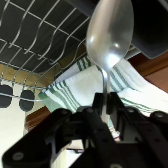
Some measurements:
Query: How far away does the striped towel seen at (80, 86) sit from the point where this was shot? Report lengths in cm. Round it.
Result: 34 centimetres
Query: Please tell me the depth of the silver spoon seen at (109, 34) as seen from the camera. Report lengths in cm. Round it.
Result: 16 centimetres
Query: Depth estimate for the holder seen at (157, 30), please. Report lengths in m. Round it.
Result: 0.21 metres
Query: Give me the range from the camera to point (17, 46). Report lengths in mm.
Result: 350 millimetres
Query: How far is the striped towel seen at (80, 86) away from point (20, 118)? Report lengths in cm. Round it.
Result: 172 centimetres
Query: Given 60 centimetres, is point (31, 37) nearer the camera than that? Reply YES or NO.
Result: YES
